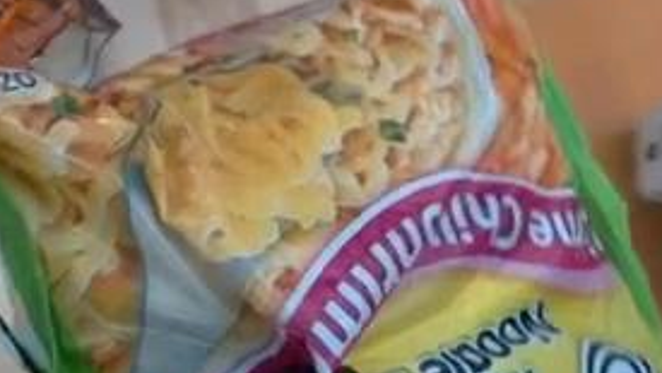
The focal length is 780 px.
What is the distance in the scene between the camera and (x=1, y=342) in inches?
11.41

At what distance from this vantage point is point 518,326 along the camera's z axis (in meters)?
0.127

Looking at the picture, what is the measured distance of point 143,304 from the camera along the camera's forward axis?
108mm

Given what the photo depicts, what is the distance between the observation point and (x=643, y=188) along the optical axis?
1.258 feet

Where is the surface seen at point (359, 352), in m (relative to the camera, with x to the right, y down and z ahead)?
(0.004, 0.025, 0.115)

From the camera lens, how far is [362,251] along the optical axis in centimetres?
11.5

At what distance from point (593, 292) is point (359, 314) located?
4.8cm

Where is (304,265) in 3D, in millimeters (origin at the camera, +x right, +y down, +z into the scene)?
(-4, 11, 109)

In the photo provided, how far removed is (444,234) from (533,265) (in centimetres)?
1.8

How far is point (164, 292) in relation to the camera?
0.352ft

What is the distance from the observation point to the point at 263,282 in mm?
106

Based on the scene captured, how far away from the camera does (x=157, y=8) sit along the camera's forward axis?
35.7 cm

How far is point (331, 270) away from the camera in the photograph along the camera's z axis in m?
0.111

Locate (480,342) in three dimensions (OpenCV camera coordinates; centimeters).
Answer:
(2.3, 2.5, 12.4)
